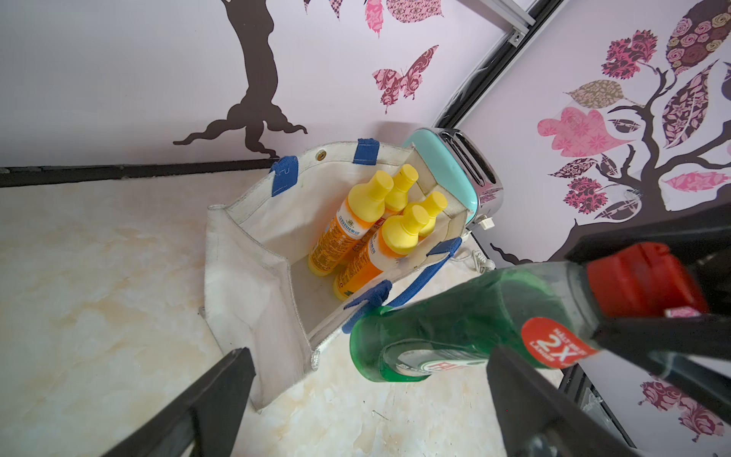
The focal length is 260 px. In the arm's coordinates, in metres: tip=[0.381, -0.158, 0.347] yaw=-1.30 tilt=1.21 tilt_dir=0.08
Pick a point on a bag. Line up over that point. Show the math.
Bag: at (288, 337)
Where the gripper would land: (248, 423)
Offset right in the image ~ -0.006 m (measured parallel to the ground, though from here the point appears right of the landing spot)
Offset up in the image ~ 0.044 m
Image right, in the arm's axes = (cos(yaw), sin(yaw)) = (cos(-1.30), sin(-1.30)) = (0.267, -0.964)
Image up, in the arm's axes = (-sin(yaw), cos(yaw)) = (0.964, 0.267)
Move = offset right * image right + offset up * image up = -0.006 * (0.267, -0.964) + 0.044 * (0.964, 0.267) = (0.041, 0.018) m
Goal = tip + move = (0.381, -0.158) + (0.041, 0.018) = (0.422, -0.140) m
Length of the move = sqrt(0.041**2 + 0.018**2) = 0.045 m
Lined up already (within 0.02 m)? 0.045 >= 0.02, so no
